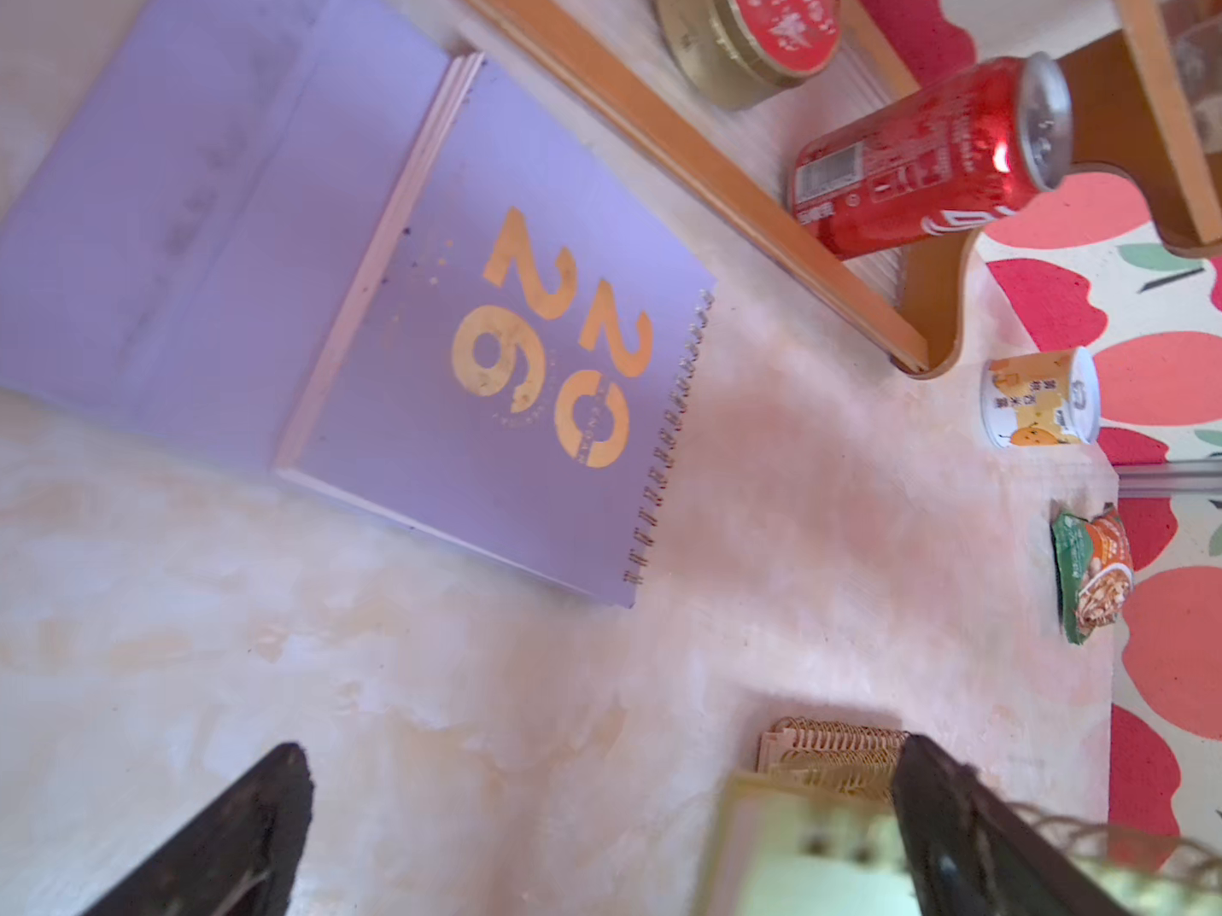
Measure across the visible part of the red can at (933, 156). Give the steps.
True span: about 6.5 cm
Edge pixels: (906, 97), (968, 230)
Span in the image = sqrt((968 - 906)^2 + (230 - 97)^2) = 147 px
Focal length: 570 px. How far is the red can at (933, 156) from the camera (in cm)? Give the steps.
Depth = focal length * true span / span in the image = 570 * 6.5 / 147 = 25.2 cm
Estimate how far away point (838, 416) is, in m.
0.352
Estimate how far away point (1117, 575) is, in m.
0.580
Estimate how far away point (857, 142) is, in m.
0.287
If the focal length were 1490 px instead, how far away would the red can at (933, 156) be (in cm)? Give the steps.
Depth = focal length * true span / span in the image = 1490 * 6.5 / 147 = 65.9 cm
